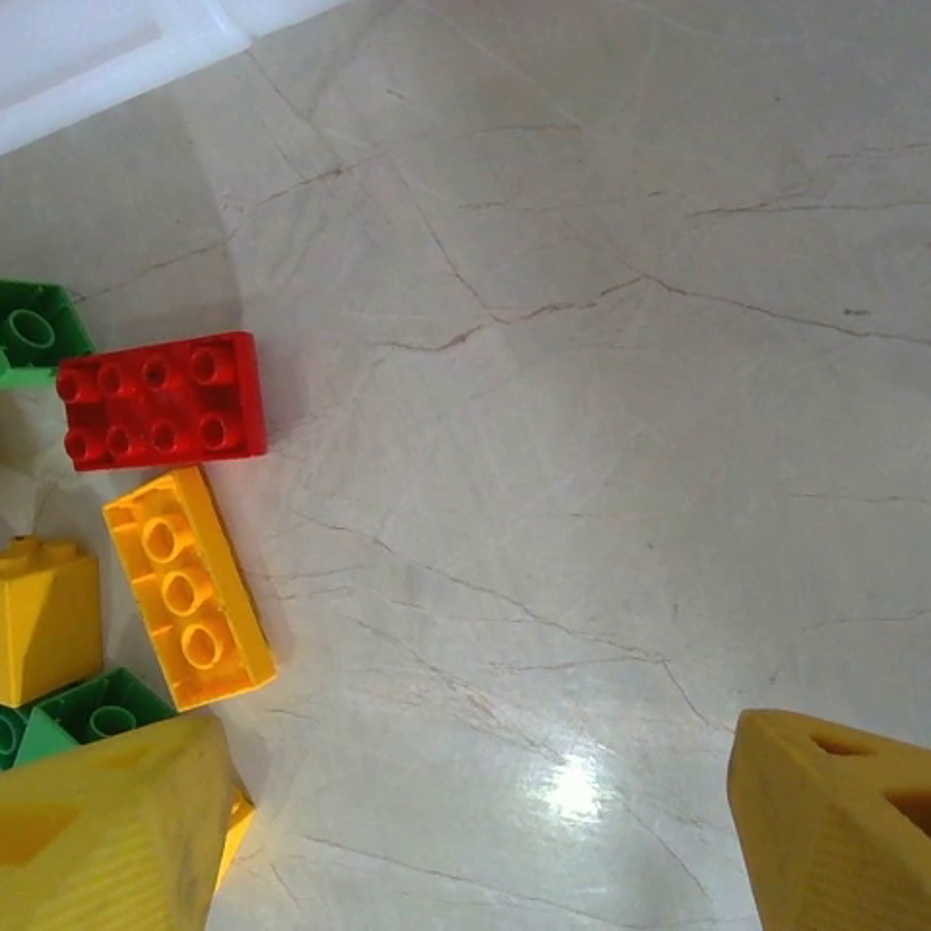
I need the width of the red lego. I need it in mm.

31 millimetres

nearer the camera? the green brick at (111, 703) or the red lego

the red lego

